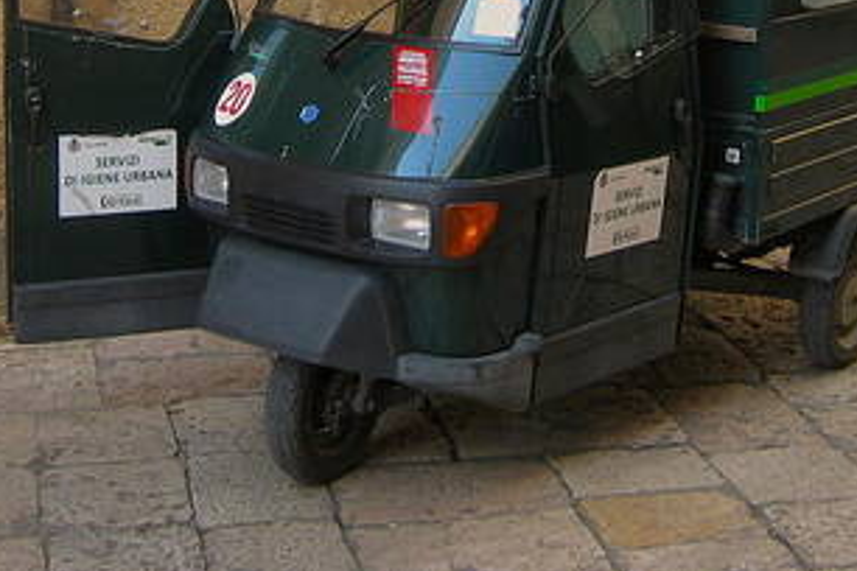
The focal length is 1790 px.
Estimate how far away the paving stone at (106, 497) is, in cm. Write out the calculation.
Endpoints: (40, 499), (187, 490)
Real span ≈ 37.8 cm
Apparent span = √((187 − 40)² + (499 − 490)²) = 147 px
Depth = focal length × real span ÷ apparent span = 1790 × 37.8 ÷ 147 = 460.3 cm
